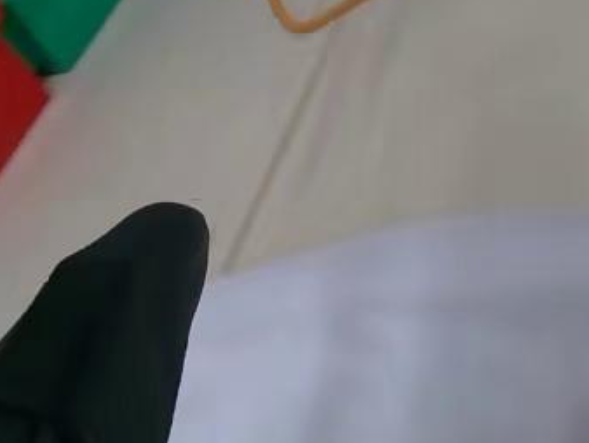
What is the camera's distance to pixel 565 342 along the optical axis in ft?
0.737

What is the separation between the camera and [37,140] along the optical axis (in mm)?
482

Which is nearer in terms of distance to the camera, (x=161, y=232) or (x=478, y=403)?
(x=161, y=232)

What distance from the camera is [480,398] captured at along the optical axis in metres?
0.226

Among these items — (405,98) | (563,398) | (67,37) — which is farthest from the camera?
(67,37)

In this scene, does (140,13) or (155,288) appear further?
(140,13)

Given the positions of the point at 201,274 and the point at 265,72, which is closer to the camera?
the point at 201,274

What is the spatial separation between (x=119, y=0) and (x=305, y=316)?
0.385 metres

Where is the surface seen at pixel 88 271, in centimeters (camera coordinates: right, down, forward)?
(-2.3, 0.5, 8.0)

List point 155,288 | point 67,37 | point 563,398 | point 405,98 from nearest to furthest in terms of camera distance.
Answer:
point 155,288 < point 563,398 < point 405,98 < point 67,37

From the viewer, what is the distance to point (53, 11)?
51.1cm

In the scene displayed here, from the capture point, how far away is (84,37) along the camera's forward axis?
53.8 centimetres

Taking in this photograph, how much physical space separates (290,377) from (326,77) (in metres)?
0.191

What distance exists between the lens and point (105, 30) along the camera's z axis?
1.793 feet

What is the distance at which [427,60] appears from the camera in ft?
1.209

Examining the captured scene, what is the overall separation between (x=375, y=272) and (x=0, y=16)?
333mm

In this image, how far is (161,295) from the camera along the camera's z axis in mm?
86

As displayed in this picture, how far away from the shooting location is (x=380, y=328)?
265mm

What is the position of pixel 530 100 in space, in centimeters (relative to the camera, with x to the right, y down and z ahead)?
(11.4, -5.9, 32.0)

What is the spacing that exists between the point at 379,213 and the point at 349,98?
0.088 metres

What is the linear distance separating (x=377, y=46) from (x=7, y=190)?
0.250m

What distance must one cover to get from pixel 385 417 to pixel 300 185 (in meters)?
0.143

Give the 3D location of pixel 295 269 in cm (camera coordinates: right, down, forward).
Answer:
(0.1, 2.1, 31.2)
